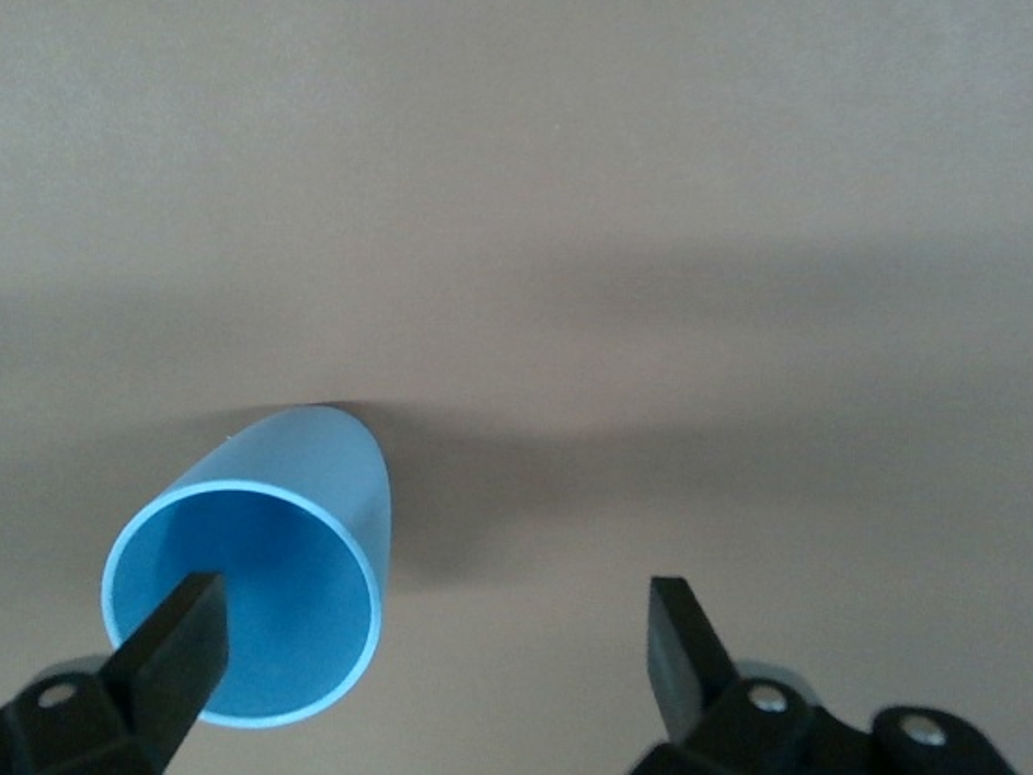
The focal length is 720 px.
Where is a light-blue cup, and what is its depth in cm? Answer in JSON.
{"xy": [287, 541], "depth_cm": 29.6}
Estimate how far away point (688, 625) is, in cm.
12.6
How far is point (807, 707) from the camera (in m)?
0.103
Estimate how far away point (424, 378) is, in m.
0.297
